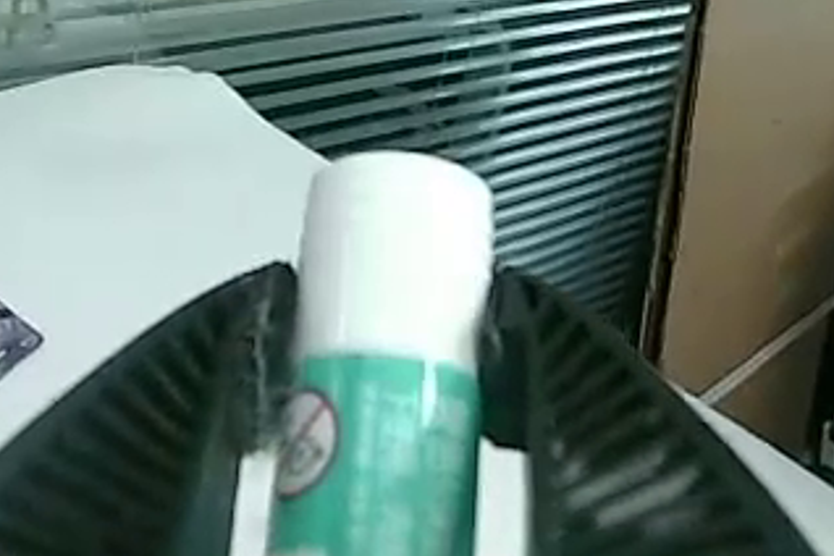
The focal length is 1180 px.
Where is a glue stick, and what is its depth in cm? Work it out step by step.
Position in the image: (386, 476)
Endpoints: (287, 441), (478, 451)
Size in pixels = √((478 − 287)² + (451 − 441)²) = 191 px
True size ≈ 2.0 cm
Depth = focal length × true size / size in pixels = 1180 × 2.0 / 191 = 12.4 cm
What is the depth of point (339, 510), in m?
0.12
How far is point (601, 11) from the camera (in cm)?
107.2
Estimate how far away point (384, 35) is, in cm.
91.5
